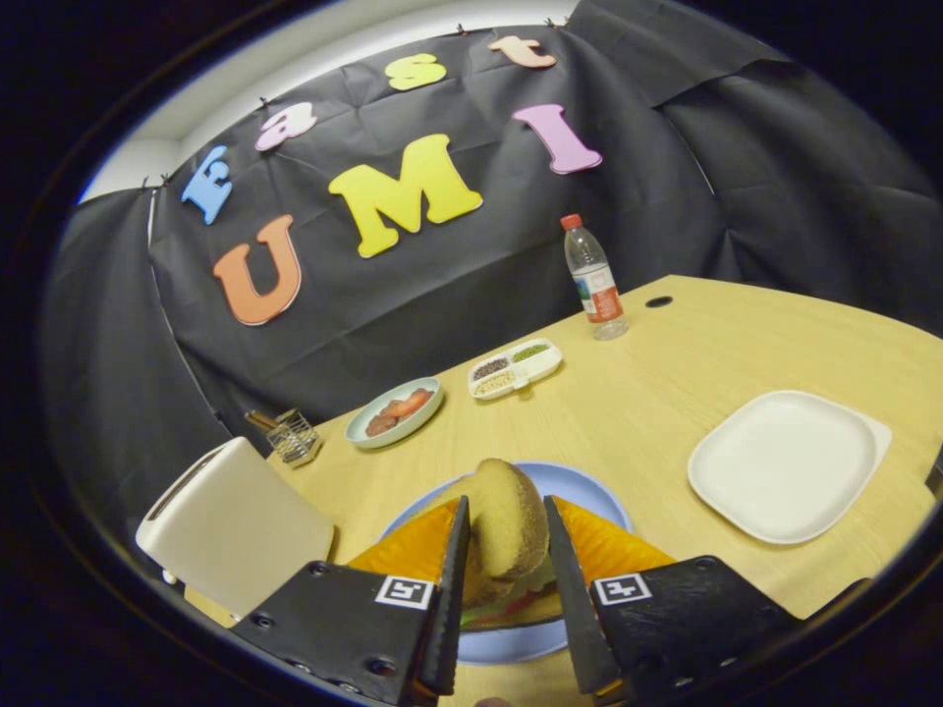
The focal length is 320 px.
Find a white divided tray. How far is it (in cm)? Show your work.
Pixel: (515, 368)
Edges: (468, 389), (559, 349)
Apparent size = √((559 − 468)² + (389 − 349)²) = 99 px
Physical size ≈ 16.7 cm
Depth = focal length × physical size / apparent size = 320 × 16.7 / 99 = 54.0 cm
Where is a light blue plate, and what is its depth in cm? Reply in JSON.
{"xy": [577, 492], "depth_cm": 21.6}
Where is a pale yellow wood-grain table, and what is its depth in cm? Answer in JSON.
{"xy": [663, 393], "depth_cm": 31.4}
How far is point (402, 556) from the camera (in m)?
0.08
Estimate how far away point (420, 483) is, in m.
0.32
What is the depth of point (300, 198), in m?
0.63
